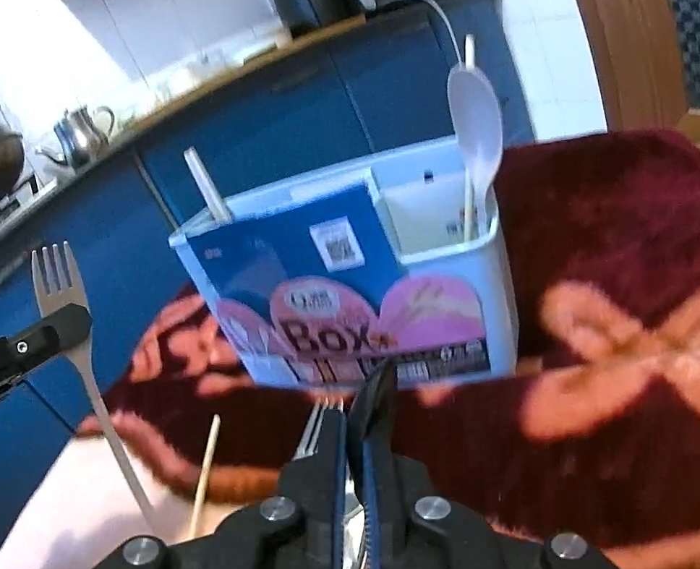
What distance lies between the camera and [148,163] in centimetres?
67.7

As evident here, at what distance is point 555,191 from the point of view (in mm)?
351

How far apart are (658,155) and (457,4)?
3.406 ft

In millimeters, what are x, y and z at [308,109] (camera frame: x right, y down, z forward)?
(-84, -360, 860)

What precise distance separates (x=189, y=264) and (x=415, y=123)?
3.044 feet

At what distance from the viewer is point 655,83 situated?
3.265ft

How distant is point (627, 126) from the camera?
115.3cm

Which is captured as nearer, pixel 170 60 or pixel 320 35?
pixel 320 35

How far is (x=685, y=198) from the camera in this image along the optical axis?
264 millimetres

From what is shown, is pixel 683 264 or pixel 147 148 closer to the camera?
pixel 683 264

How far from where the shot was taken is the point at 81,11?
35.13 inches

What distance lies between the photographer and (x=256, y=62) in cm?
74.7

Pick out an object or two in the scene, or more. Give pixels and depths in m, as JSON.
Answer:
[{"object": "white spoon", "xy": [473, 117], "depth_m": 0.185}, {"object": "black spoon", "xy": [374, 408], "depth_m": 0.115}]

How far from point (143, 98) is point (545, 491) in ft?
3.63

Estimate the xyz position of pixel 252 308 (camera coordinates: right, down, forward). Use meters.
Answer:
(-0.056, 0.013, 0.249)

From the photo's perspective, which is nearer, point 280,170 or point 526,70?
point 280,170

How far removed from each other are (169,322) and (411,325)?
1.035 feet

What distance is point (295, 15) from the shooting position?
1087 mm
